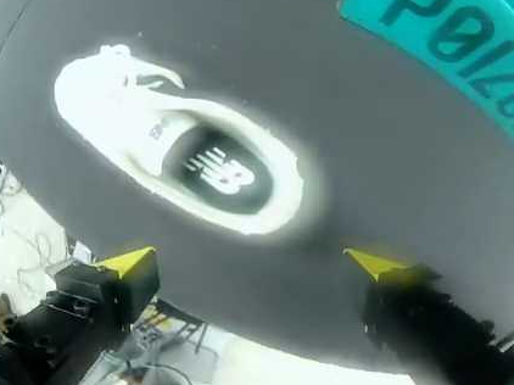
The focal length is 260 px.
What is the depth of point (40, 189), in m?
0.27
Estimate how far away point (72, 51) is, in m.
0.28
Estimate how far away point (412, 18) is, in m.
0.21
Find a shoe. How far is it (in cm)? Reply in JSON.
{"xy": [218, 166], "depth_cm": 21.7}
